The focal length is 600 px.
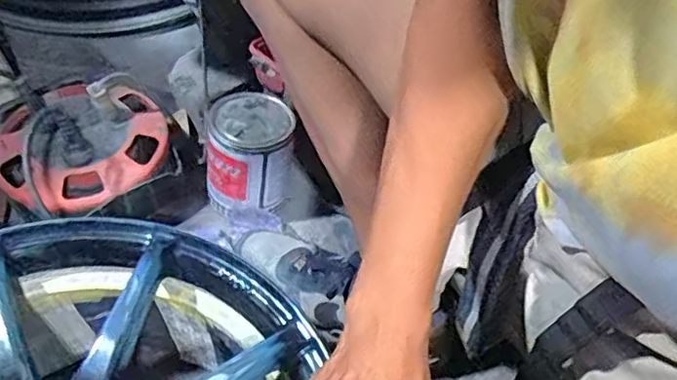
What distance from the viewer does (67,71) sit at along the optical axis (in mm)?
874

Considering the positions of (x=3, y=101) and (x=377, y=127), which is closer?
(x=377, y=127)

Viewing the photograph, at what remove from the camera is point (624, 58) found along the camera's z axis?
0.912 ft

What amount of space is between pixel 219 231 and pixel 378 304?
0.398 m

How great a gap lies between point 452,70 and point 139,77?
67.4cm

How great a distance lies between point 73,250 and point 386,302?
0.291 m

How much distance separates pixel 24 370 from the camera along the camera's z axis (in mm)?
434

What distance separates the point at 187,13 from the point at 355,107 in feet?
1.798

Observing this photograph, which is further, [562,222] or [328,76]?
[328,76]

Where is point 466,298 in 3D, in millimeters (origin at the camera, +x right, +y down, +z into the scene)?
(112, 95, 523)

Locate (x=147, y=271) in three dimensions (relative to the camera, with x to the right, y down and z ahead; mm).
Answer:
(-151, 64, 475)

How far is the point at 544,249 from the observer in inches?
15.76

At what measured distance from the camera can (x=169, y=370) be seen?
63.2 cm

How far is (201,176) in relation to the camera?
779 millimetres

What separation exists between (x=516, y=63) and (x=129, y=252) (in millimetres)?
349

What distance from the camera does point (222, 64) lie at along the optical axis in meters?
0.791

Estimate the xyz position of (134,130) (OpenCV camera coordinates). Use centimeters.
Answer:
(-24.5, -7.2, 72.1)

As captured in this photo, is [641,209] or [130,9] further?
[130,9]

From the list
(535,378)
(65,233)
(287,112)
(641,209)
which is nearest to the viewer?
(641,209)

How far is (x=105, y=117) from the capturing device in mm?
721

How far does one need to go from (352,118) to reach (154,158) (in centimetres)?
29.1

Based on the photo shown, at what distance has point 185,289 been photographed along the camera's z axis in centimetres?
51.4

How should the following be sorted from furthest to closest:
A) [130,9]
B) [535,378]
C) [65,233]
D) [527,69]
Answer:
1. [130,9]
2. [65,233]
3. [535,378]
4. [527,69]
